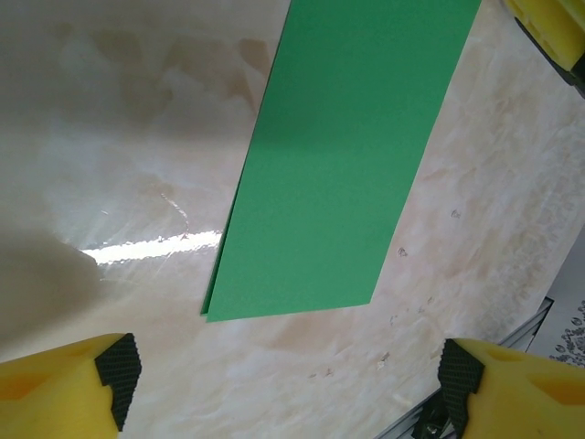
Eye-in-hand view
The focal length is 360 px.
Q: Homework: given the wrist camera view, must the robot's hand move up or down to point directly at the green paper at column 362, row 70? Format: JSON
A: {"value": "up"}
Q: Along the gripper's pointing direction, how far is the fingertip plane from the green paper (m)? Format: JSON
A: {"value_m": 0.071}
Q: The green paper sideways from the fingers: how far (m)? Format: JSON Positive means right.
A: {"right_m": 0.026}
